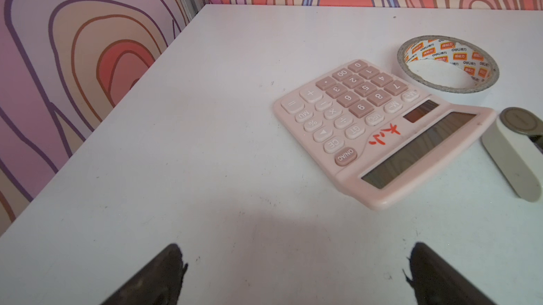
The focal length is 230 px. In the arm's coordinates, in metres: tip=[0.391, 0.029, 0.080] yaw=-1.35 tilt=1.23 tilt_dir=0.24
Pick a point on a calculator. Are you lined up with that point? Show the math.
Calculator: pixel (376, 133)
Going straight down, the gripper lands at: (300, 296)
Error right in the image ≈ 0.062 m
Error up in the image ≈ 0.095 m
Image right, in the arm's axes = (cos(yaw), sin(yaw)) = (cos(-1.35), sin(-1.35)) = (0.219, -0.976)
Image up, in the arm's axes = (-sin(yaw), cos(yaw)) = (0.976, 0.219)
Move = error right × image right + error up × image up = 0.062 × (0.219, -0.976) + 0.095 × (0.976, 0.219) = (0.106, -0.040) m
Goal = tip + move = (0.391, 0.029) + (0.106, -0.040) = (0.497, -0.011) m
Length of the move = √(0.106² + (-0.040)²) = 0.113 m
Lined up (within 0.02 m)? 0.113 ≥ 0.02, so no
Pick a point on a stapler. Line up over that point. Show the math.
Stapler: pixel (538, 155)
Going straight down, the gripper lands at: (300, 296)
Error right in the image ≈ 0.172 m
Error up in the image ≈ 0.071 m
Image right, in the arm's axes = (cos(yaw), sin(yaw)) = (cos(-1.35), sin(-1.35)) = (0.219, -0.976)
Image up, in the arm's axes = (-sin(yaw), cos(yaw)) = (0.976, 0.219)
Move = error right × image right + error up × image up = 0.172 × (0.219, -0.976) + 0.071 × (0.976, 0.219) = (0.107, -0.152) m
Goal = tip + move = (0.391, 0.029) + (0.107, -0.152) = (0.498, -0.123) m
Length of the move = √(0.107² + (-0.152)²) = 0.186 m
Lined up already (within 0.02 m)? 0.186 ≥ 0.02, so no
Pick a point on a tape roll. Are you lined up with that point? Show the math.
Tape roll: pixel (448, 67)
Going straight down, the gripper lands at: (300, 296)
Error right in the image ≈ 0.167 m
Error up in the image ≈ 0.193 m
Image right, in the arm's axes = (cos(yaw), sin(yaw)) = (cos(-1.35), sin(-1.35)) = (0.219, -0.976)
Image up, in the arm's axes = (-sin(yaw), cos(yaw)) = (0.976, 0.219)
Move = error right × image right + error up × image up = 0.167 × (0.219, -0.976) + 0.193 × (0.976, 0.219) = (0.225, -0.121) m
Goal = tip + move = (0.391, 0.029) + (0.225, -0.121) = (0.616, -0.092) m
Length of the move = √(0.225² + (-0.121)²) = 0.255 m
Lined up (within 0.02 m)? 0.255 ≥ 0.02, so no
